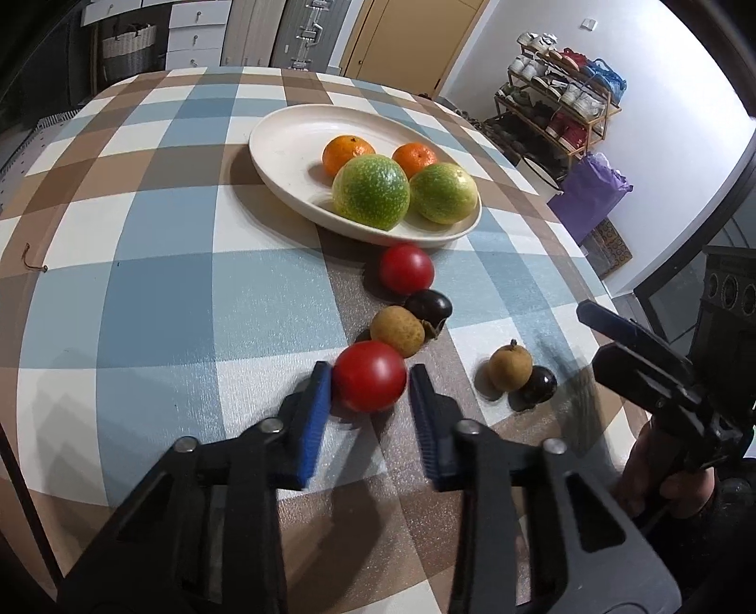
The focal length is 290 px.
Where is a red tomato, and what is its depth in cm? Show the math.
Pixel: (368, 380)
Endpoints: (360, 341), (379, 410)
Span in pixels = sqrt((379 - 360)^2 + (410 - 341)^2) = 72 px
True span: about 3.1 cm
Distance = focal length * true span / span in pixels = 290 * 3.1 / 72 = 12.5 cm
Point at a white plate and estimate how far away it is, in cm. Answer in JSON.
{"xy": [289, 139], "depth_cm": 25.9}
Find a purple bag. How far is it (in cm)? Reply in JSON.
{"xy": [591, 188], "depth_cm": 112.0}
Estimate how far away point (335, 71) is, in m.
2.026
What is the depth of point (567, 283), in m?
0.314
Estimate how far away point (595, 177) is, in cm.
107.6
